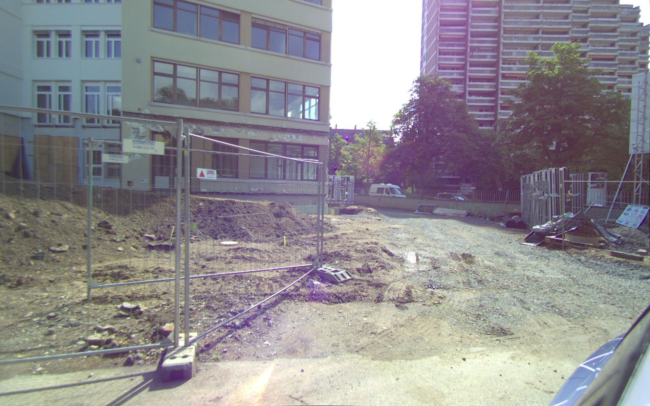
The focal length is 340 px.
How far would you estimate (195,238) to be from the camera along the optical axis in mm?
9366

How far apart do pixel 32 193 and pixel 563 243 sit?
13.8 m

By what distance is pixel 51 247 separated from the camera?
19.7ft

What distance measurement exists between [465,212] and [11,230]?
2371cm

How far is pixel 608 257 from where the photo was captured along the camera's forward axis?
8246 millimetres

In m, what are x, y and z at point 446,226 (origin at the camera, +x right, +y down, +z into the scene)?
(5.93, 1.24, 15.82)

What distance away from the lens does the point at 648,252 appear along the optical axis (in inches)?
355

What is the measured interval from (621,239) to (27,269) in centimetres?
1403

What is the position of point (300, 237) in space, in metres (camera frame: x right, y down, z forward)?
(-0.61, 1.09, 9.87)

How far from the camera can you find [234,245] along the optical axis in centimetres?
858

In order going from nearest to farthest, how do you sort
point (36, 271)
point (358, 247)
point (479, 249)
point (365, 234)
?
1. point (36, 271)
2. point (358, 247)
3. point (479, 249)
4. point (365, 234)

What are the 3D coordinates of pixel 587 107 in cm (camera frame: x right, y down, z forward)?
(1670, -551, 2103)

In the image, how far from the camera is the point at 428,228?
14782 mm

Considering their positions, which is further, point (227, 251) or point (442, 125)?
point (442, 125)

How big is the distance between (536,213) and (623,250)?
450 cm

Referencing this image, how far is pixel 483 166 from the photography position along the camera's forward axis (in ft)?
145

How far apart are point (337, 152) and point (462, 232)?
130 feet

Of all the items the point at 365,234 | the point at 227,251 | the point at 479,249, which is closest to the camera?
the point at 227,251

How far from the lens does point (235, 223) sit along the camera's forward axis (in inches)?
411

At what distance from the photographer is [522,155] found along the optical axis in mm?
52426

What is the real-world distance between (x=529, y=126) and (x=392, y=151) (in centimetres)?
1282

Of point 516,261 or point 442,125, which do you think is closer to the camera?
point 516,261

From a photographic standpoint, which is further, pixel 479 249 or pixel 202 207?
pixel 202 207
